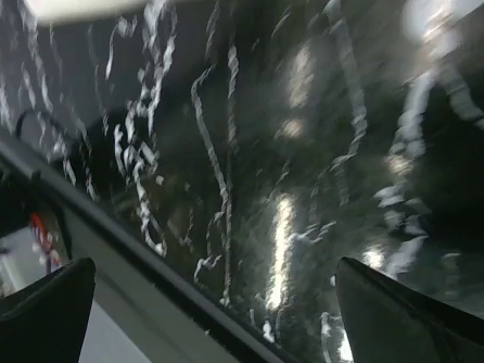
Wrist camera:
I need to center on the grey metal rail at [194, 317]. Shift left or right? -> left
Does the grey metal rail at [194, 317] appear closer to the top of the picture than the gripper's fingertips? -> no
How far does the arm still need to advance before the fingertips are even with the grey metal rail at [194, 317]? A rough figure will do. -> ~2 in
